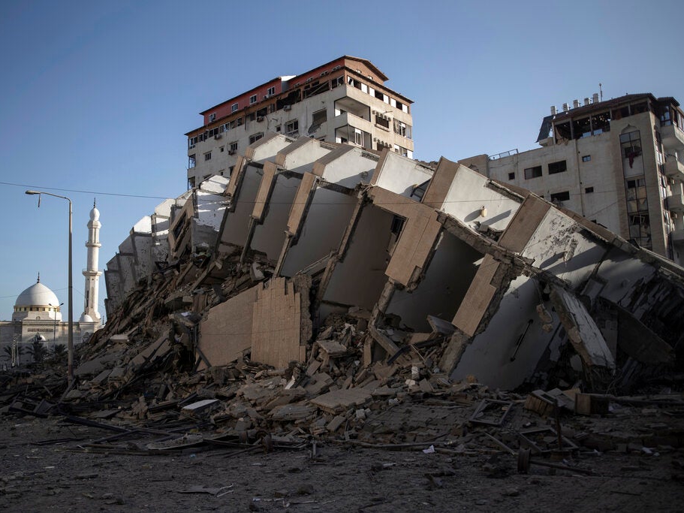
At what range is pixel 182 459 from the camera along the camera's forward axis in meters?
8.05

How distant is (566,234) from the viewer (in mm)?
11778

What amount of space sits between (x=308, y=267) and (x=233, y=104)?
35.6m

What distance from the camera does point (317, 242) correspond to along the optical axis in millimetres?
17460

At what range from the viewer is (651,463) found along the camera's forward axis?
6.26 metres

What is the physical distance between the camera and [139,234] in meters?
28.8

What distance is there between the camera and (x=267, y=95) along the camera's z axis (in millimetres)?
45792

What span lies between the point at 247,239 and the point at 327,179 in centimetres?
441

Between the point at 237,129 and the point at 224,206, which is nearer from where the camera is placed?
the point at 224,206

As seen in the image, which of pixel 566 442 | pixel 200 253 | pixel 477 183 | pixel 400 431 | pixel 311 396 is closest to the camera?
pixel 566 442

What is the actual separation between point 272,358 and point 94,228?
57.5m

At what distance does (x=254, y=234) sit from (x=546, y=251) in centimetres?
1104

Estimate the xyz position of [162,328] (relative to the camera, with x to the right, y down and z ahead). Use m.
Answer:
(-5.98, 2.40, 18.60)

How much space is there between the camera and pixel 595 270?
40.8 feet

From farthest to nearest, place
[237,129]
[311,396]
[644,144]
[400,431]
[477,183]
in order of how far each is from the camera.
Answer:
1. [237,129]
2. [644,144]
3. [477,183]
4. [311,396]
5. [400,431]

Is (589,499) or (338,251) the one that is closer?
(589,499)

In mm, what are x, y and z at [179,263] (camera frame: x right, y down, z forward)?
(-6823, 281, 23390)

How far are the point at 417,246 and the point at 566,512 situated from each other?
8.23 m

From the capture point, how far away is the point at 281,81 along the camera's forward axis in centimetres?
4506

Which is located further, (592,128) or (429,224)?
(592,128)

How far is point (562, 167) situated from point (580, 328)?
25077 mm

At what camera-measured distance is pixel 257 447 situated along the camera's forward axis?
28.2 ft

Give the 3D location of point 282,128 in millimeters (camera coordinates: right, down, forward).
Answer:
(-4505, -9745, 42502)
